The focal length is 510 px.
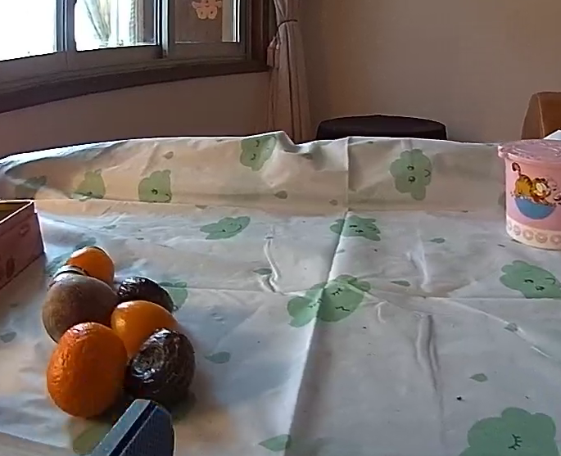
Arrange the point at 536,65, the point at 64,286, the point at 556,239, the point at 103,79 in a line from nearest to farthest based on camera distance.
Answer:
the point at 64,286 < the point at 556,239 < the point at 103,79 < the point at 536,65

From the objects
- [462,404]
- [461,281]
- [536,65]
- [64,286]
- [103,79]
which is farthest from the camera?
[536,65]

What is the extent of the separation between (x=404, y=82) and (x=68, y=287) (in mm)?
2513

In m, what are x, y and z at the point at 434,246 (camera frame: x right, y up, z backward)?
(0.128, -0.015, -0.405)

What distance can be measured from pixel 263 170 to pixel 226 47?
1.980 m

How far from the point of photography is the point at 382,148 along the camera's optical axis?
0.543 meters

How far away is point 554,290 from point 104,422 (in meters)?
0.300

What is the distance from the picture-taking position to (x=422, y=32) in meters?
2.400

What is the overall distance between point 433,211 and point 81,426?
387 millimetres

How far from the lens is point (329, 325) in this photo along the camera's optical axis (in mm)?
293

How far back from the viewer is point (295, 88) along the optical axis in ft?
8.238

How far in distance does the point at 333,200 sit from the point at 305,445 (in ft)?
1.129

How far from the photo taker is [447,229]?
1.448 ft

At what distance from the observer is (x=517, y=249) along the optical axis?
39.1 cm

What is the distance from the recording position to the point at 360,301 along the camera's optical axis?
0.315 m

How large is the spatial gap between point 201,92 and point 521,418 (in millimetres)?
2113

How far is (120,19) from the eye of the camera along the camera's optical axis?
71.65 inches

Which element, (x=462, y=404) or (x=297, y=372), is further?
(x=297, y=372)

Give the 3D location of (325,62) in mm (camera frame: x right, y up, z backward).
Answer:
(226, 924, -2699)

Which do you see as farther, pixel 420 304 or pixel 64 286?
pixel 420 304

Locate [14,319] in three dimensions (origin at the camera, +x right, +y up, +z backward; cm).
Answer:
(-19.3, -6.0, -31.9)

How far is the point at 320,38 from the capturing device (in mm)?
2673

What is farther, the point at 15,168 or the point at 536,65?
the point at 536,65
